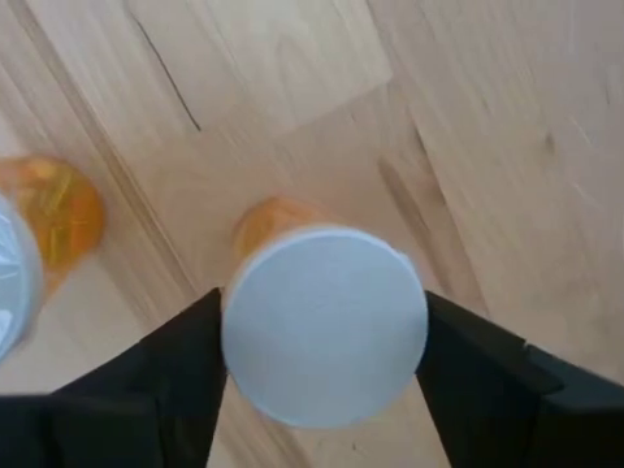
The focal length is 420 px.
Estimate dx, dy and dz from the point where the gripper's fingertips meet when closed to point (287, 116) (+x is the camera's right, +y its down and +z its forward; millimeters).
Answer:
(-12, -59, 34)

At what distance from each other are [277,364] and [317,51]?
0.10 meters

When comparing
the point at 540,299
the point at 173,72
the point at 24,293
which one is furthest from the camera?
the point at 540,299

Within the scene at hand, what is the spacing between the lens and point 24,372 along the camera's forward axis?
14.7 centimetres

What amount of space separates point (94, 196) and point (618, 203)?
201mm

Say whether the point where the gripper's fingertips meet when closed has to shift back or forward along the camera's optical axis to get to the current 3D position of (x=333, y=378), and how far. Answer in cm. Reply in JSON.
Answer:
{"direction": "back", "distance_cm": 2.0}

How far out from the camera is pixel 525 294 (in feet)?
0.59

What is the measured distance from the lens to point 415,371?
0.324 ft

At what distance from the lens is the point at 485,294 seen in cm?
17.6

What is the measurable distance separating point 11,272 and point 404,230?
127mm

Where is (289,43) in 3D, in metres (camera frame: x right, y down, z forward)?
(-0.008, -0.063, 0.138)

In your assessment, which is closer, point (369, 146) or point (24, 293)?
point (24, 293)

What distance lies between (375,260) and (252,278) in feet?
0.08

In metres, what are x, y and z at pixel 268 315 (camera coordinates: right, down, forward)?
(-0.009, 0.016, 0.084)

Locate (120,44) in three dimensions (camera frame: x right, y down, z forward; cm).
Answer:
(-6.1, -6.0, 12.8)

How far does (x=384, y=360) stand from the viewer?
0.297 feet

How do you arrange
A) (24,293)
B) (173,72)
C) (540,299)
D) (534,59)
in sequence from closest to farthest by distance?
(24,293) < (173,72) < (534,59) < (540,299)

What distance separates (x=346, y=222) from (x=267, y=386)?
0.268ft

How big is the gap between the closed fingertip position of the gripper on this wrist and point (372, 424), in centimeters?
9.7

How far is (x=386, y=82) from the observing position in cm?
14.8

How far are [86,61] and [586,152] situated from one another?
0.18 m

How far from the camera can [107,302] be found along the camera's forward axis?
147 millimetres

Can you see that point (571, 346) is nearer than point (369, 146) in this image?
No

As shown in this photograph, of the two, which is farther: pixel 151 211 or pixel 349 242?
pixel 151 211

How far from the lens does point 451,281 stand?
171 mm

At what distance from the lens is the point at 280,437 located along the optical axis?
17.4cm

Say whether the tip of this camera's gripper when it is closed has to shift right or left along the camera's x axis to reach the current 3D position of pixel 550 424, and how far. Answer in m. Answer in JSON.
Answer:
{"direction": "right", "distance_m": 0.029}
